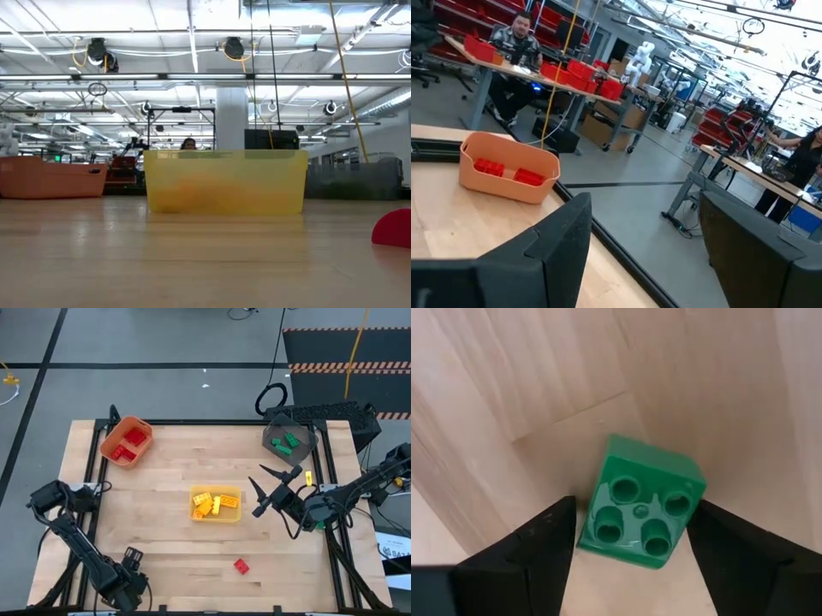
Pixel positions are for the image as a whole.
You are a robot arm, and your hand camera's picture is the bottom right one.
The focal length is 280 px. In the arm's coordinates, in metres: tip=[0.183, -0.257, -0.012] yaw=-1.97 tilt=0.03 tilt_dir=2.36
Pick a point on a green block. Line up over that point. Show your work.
Green block: pixel (641, 504)
Going straight down, the gripper lands at: (630, 513)
Offset right in the image ≈ 0.002 m
Offset up in the image ≈ 0.014 m
Image right, in the arm's axes = (cos(yaw), sin(yaw)) = (cos(-1.97), sin(-1.97)) = (-0.389, -0.921)
Image up, in the arm's axes = (-sin(yaw), cos(yaw)) = (0.921, -0.389)
Move = offset right × image right + offset up × image up = 0.002 × (-0.389, -0.921) + 0.014 × (0.921, -0.389) = (0.012, -0.007) m
Target = tip + move = (0.183, -0.257) + (0.012, -0.007) = (0.195, -0.264) m
Distance to move = √(0.012² + (-0.007)²) = 0.014 m
Already lined up (within 0.02 m)? 0.014 < 0.02, so yes
